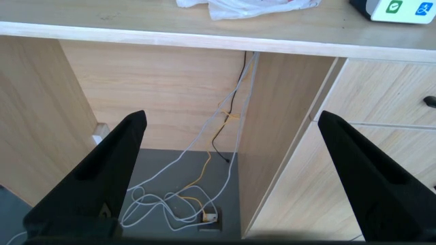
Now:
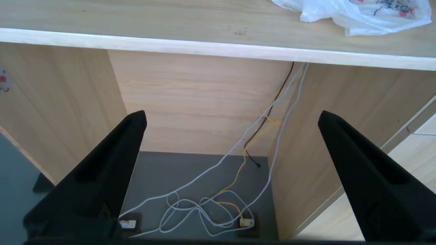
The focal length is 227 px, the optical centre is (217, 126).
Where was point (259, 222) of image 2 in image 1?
[222, 217]
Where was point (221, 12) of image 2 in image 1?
out of view
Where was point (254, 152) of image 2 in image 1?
[222, 147]
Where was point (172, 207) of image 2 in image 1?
[136, 202]
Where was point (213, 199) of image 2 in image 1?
[178, 194]
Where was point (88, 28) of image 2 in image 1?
out of view
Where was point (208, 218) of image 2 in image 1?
[171, 213]
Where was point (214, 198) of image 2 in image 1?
[179, 193]
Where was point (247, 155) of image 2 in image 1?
[215, 151]
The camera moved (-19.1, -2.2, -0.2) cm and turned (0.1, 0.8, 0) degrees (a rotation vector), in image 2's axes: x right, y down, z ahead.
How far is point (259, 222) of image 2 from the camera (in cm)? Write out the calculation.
Match in image 1: (222, 217)
Lens distortion: small
With the camera's turn undone = (222, 217) rotated by (-0.1, -0.8, 0) degrees = (219, 217)
Parallax in x = 219 − 259 = -40 px
Pixels from centre = 219 − 217 = 2 px
Depth = (focal length × move right − pixels from centre × move ahead) ÷ parallax = (227 × (-19.1) − 2 × (-0.2)) ÷ (-40) = (-4335.7 − (-0.4)) ÷ (-40) = -4335.3 ÷ (-40) = 108.4 cm
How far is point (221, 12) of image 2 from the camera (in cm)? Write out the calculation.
Match in image 1: out of view, so can't triangulate
Depth by eye ≈ 34.2 cm
